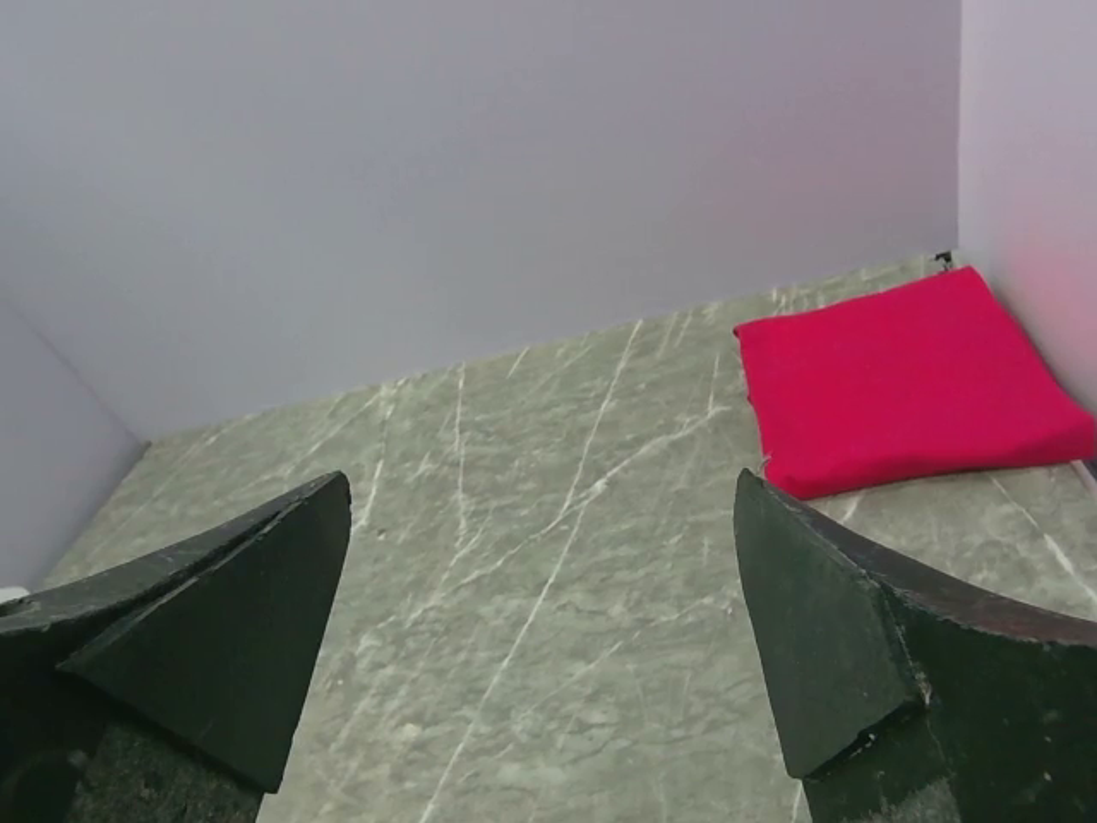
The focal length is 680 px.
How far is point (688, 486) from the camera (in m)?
0.602
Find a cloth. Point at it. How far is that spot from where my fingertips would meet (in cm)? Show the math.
Where the fingertips would meet: pixel (537, 492), depth ≈ 14.9 cm
Cloth: pixel (916, 378), depth ≈ 57.3 cm
Forward = object depth - fingertip depth = 57.3 - 14.9 = 42.4 cm
Right of the fingertips ≈ 30.9 cm
Down from the fingertips ≈ -4.5 cm
Total distance = √(forward² + right² + down²) = √(42.4² + 30.9² + (-4.5)²) = 52.7 cm
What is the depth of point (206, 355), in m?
0.941
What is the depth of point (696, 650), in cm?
48.2
